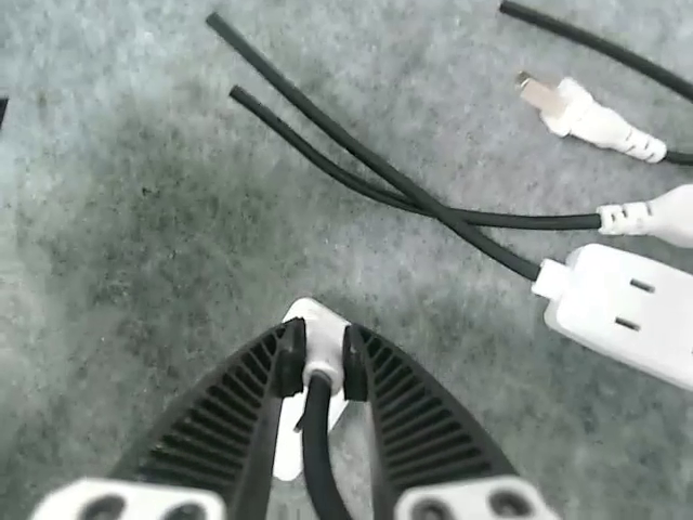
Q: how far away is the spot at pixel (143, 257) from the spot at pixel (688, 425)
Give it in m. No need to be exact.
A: 0.18
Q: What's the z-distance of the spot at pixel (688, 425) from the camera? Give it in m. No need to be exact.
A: 0.15
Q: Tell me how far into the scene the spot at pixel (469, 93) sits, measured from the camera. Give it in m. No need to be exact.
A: 0.17
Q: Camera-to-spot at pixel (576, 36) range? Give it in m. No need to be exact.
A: 0.16
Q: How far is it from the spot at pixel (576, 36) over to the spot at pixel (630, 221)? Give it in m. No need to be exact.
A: 0.06
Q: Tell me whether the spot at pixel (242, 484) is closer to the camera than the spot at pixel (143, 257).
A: yes
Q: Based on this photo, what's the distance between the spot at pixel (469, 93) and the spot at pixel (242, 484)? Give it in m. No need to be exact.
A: 0.14
